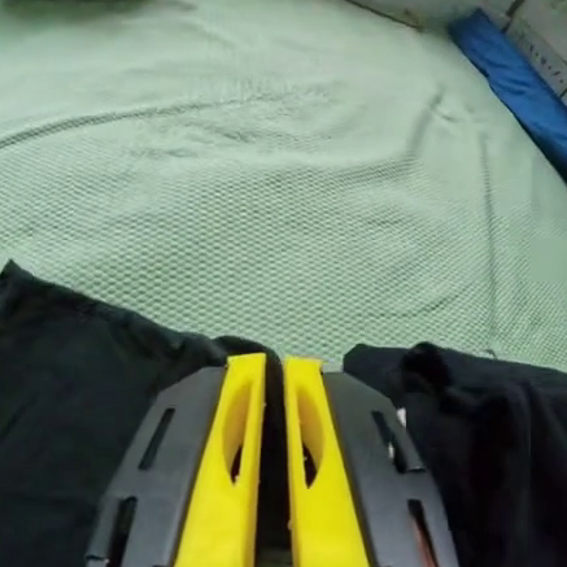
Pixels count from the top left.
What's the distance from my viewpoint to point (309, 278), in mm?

398 millimeters.

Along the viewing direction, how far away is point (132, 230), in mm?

371 millimeters.

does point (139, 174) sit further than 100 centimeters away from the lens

No.

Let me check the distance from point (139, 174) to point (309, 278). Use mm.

239 millimeters.

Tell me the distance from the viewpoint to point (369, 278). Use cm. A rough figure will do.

42 centimeters.

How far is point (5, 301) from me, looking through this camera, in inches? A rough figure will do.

11 inches.

